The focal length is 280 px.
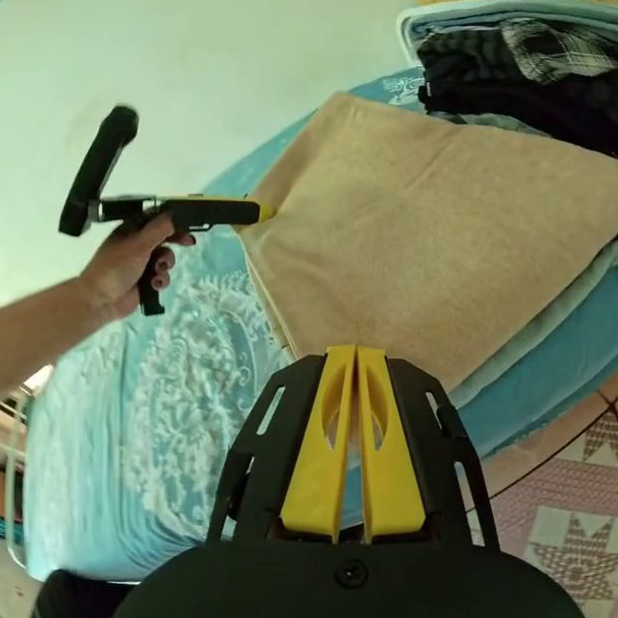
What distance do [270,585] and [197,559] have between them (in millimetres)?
17

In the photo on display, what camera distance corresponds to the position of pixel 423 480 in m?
0.058

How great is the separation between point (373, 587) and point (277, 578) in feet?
0.059

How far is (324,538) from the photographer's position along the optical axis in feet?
0.168

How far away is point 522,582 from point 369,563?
3.3cm

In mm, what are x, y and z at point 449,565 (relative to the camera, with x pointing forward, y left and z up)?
(34, -25, -48)

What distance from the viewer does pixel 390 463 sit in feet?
0.212

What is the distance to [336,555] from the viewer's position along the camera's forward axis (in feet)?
0.131

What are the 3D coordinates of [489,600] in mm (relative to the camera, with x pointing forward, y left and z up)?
(25, -31, -52)

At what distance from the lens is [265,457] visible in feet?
0.228

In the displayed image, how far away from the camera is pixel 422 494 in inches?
2.16

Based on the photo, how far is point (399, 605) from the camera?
2.9 centimetres

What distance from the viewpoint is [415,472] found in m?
0.061

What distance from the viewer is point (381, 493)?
0.188ft

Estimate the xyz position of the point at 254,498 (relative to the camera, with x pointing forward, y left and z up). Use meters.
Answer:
(0.059, 0.015, -0.045)

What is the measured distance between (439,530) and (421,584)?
17 millimetres
